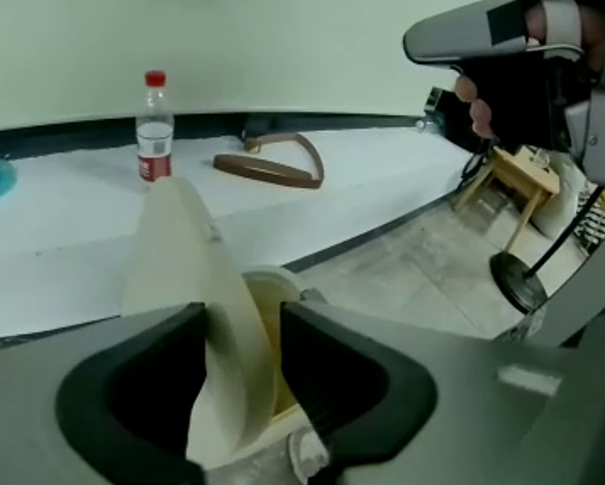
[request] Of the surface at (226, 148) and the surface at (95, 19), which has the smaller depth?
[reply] The surface at (95, 19)
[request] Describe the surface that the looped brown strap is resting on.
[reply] It is resting on a long white ledge along the wall.
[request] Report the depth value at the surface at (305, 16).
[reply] ~432 millimeters
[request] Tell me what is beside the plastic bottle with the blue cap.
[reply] The bottle's cap is red, not blue; a brown strap lies beside it.
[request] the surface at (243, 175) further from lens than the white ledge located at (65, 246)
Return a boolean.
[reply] True
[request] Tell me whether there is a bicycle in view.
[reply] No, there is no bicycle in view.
